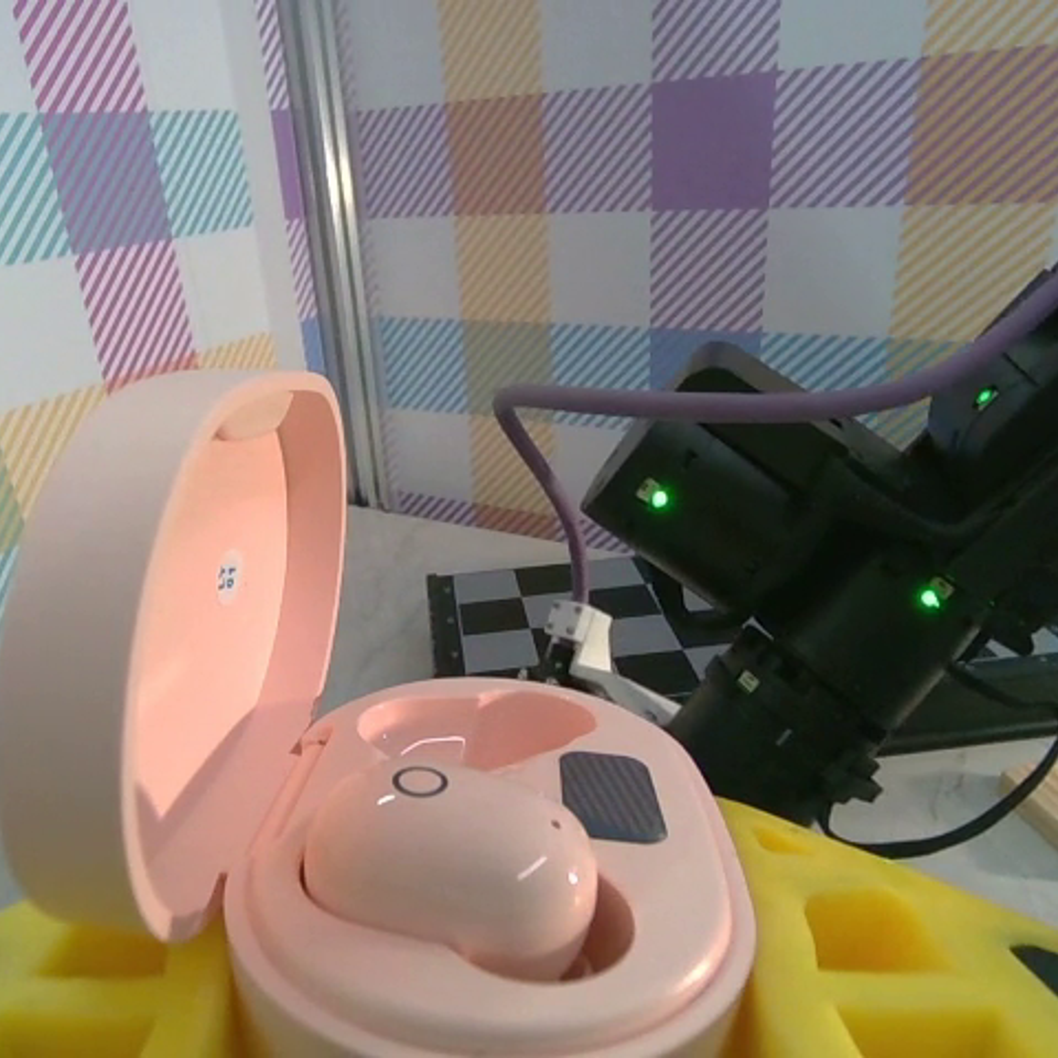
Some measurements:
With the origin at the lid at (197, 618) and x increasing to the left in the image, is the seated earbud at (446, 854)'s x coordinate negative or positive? negative
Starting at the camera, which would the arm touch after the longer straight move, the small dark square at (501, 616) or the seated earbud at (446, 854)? the small dark square
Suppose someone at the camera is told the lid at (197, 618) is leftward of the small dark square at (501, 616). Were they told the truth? yes
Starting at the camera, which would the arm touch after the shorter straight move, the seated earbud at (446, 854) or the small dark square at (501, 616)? the seated earbud
